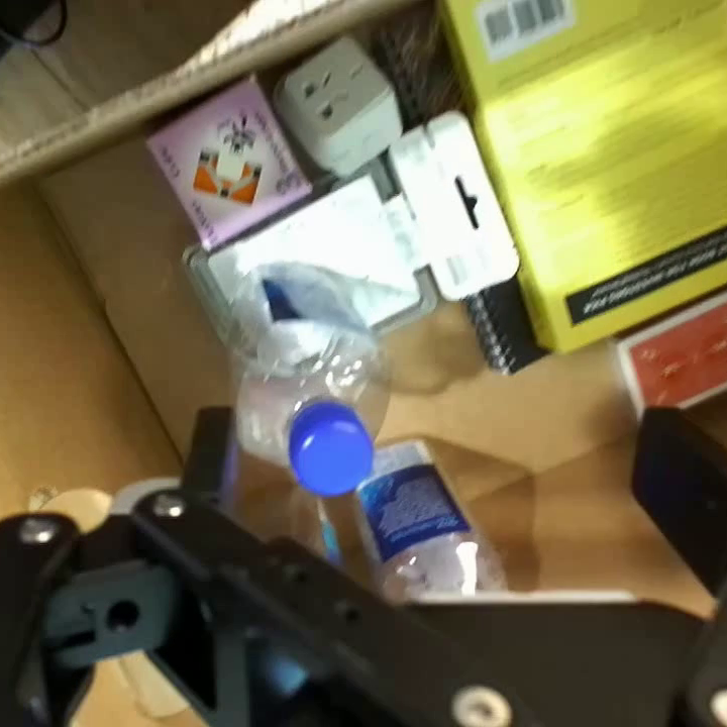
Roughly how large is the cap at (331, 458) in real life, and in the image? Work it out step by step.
True span ≈ 3.4 cm
Endpoints: (331, 401), (331, 496)
Apparent span = 496 − 401 = 95 px
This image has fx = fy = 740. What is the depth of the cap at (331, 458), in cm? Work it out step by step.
Distance from the camera = focal length × true span / apparent span = 740 × 3.4 / 95 = 26.5 cm
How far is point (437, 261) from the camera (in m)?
0.427
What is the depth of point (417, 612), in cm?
9.6
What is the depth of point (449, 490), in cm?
42.3
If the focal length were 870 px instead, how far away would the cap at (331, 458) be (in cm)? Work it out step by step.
Distance from the camera = focal length × true span / apparent span = 870 × 3.4 / 95 = 31.1 cm
